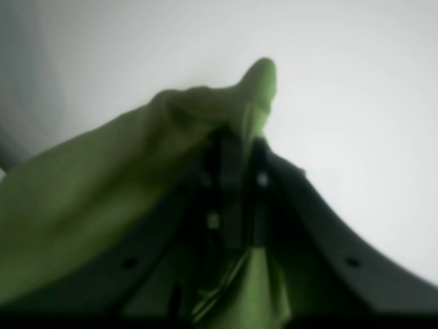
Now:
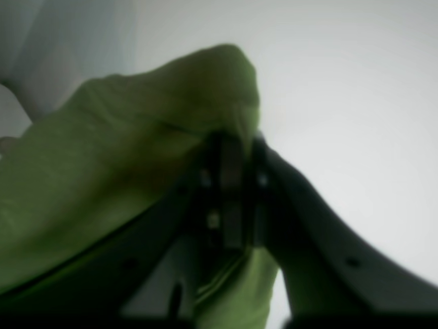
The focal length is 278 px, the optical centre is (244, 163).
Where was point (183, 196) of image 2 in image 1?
on the gripper
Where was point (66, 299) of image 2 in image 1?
on the gripper
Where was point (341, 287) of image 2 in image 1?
on the gripper
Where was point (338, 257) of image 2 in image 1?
on the gripper
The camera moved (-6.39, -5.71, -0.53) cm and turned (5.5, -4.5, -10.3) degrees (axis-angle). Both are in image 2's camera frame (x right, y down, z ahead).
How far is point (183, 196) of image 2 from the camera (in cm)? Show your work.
In image 1: it moves with the camera, so can't triangulate
Depth: about 8.2 cm
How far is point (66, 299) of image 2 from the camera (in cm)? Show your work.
In image 1: it moves with the camera, so can't triangulate
Depth: about 4.8 cm
